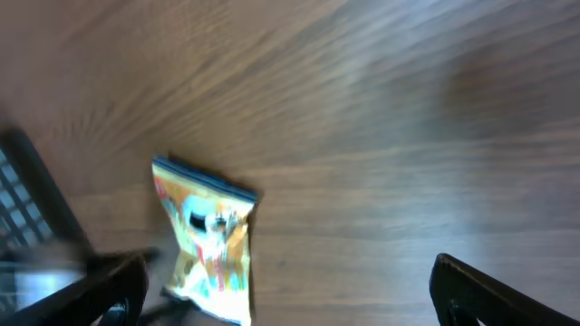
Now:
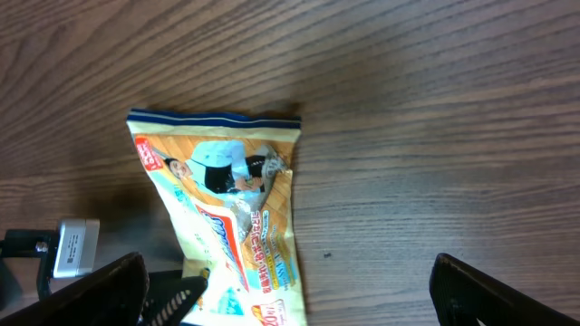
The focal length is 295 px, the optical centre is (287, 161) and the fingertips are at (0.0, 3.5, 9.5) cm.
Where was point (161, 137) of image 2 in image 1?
[169, 183]
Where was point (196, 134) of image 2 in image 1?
[189, 188]
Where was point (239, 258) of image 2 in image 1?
[206, 268]
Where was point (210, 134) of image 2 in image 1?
[198, 191]
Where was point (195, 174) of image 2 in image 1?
[184, 213]
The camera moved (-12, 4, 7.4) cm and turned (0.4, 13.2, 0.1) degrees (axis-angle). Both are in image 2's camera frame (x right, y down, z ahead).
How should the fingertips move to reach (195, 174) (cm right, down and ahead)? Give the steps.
Match in image 1: (184, 213)
Lens distortion: small
Without the rotation = (184, 213) rotated by (-0.4, -13.2, -0.1) degrees = (99, 222)
Shift in x = 99 - 195 = -96 px
Pixels from centre = 99 - 287 = -188 px
Depth = (focal length × move right - pixels from centre × move ahead) / shift = (295 × (-12) - (-188) × 7.4) / (-96) = (-3540 - (-1391.2)) / (-96) = -2148.8 / (-96) = 22.4 cm
Right of the camera = (x - centre x) × depth / focal length = (195 - 287) × 22.4 / 295 = -7.0 cm
Down from the camera = (y - centre y) × depth / focal length = (174 - 161) × 22.4 / 295 = 1.0 cm
From the fingertips = (right, down, depth) - fingertips = (-7.0, 1.0, 22.4) - (0.0, 3.5, 9.5) = (-7.0, -2.5, 12.9) cm
Would closing now pinch that exact spot? no
